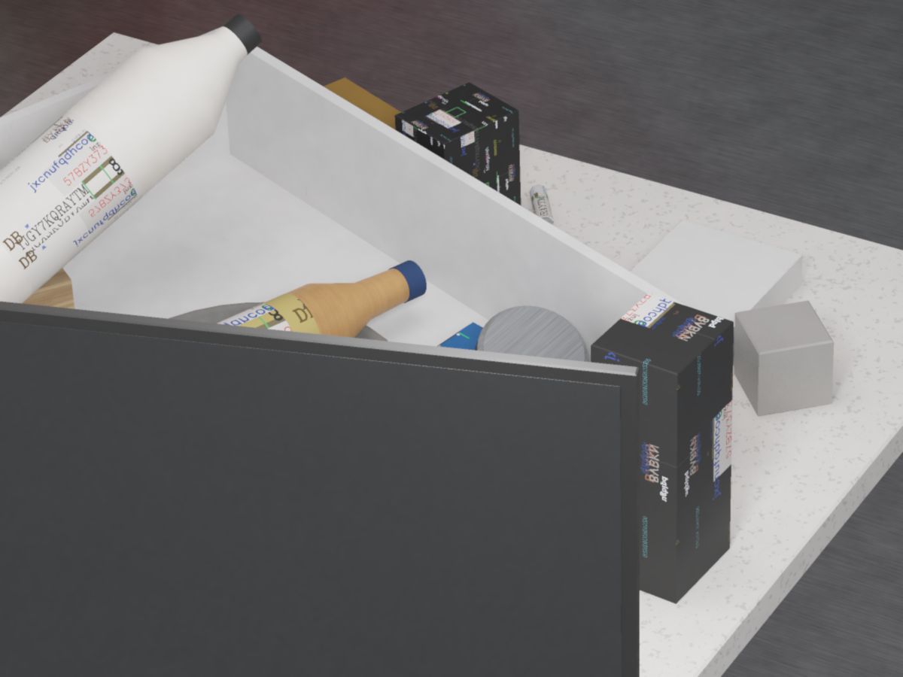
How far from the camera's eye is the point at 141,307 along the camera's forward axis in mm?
2792

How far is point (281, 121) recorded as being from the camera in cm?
289.5

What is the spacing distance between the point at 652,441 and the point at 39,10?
240.8cm

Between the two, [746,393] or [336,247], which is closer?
[746,393]

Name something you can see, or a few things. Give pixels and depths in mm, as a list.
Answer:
- battery (541, 203): 2881 mm
- bottle (112, 151): 2666 mm

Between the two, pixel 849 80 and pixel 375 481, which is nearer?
pixel 375 481

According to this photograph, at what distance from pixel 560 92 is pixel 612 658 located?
2.466 meters

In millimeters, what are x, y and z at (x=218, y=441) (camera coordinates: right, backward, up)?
(-133, -1982, -58)

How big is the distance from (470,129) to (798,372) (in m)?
0.342

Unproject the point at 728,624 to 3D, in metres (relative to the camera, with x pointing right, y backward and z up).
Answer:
(0.194, -2.439, -0.201)

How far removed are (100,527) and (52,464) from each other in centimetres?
4.9

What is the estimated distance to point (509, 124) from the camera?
9.160 ft

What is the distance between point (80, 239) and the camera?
267.3cm

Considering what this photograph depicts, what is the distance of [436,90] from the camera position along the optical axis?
174.61 inches

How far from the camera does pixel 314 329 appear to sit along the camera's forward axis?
2.660m

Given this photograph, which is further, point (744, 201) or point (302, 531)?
point (744, 201)

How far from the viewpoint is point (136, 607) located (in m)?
2.067

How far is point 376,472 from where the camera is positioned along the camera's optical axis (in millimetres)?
1968
